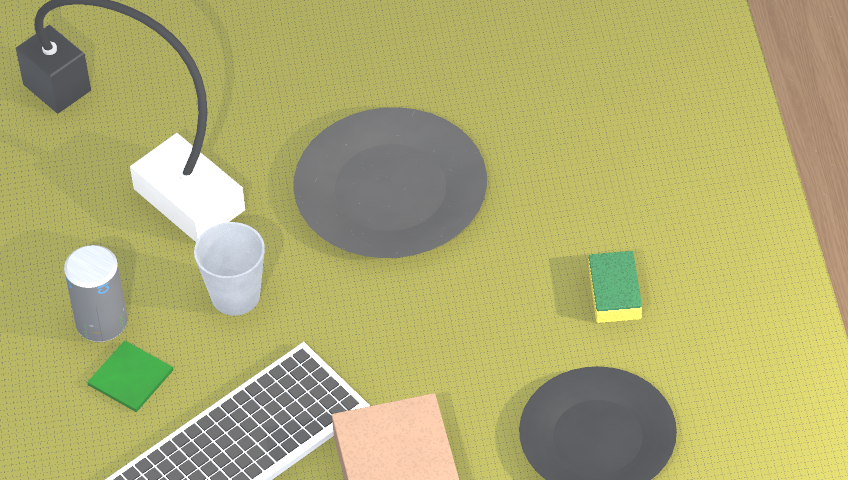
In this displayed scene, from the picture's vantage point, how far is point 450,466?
3.763 meters

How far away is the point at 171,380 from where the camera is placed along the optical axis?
12.870ft

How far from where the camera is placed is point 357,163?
412.3 centimetres

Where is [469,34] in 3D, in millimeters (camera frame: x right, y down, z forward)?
(62, -279, 4260)

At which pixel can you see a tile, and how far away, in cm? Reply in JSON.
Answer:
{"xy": [130, 376], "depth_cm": 392.0}

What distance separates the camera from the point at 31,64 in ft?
13.655

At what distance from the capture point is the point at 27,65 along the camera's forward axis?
4176 mm

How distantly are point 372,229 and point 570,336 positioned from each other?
12.00 inches

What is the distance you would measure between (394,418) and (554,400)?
0.207 m

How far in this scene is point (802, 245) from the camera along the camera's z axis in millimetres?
4019

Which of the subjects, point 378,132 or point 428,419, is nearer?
point 428,419

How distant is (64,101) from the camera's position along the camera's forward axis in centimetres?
419.0

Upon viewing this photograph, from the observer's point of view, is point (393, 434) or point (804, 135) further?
point (804, 135)

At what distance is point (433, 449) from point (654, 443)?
0.274 m

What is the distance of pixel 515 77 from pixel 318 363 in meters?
0.539

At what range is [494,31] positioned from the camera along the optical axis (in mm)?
4262

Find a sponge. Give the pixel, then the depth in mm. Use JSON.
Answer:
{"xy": [615, 286], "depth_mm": 3950}

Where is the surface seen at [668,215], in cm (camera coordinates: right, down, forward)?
(31.6, -3.2, 405.6)

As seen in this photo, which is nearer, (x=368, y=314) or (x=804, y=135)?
(x=368, y=314)
